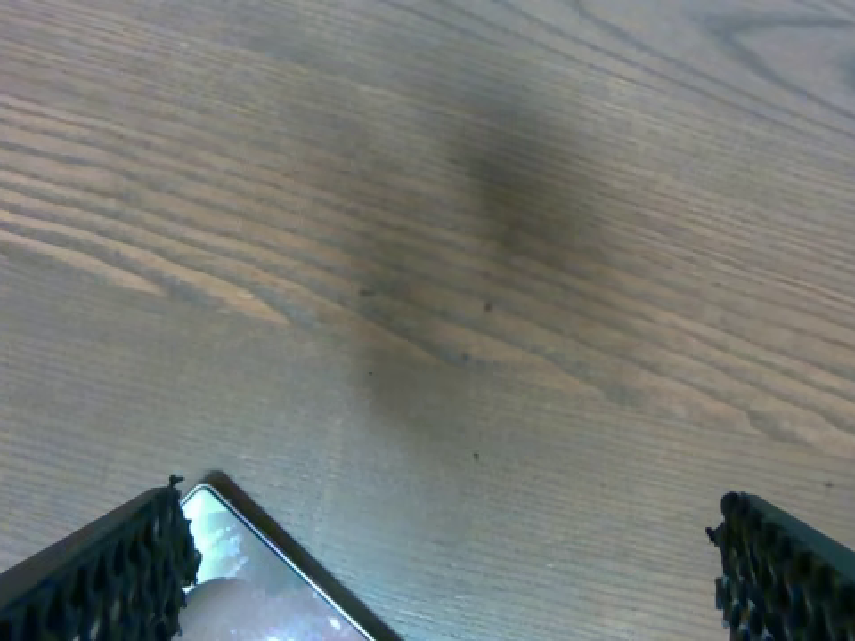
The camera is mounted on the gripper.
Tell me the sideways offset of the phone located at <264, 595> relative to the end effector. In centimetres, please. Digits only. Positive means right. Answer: -8.8
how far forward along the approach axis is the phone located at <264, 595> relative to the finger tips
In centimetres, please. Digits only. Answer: 10.0
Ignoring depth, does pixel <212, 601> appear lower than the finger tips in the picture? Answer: yes
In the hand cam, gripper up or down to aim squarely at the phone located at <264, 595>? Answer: down
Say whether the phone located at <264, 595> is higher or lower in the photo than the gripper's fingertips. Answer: lower
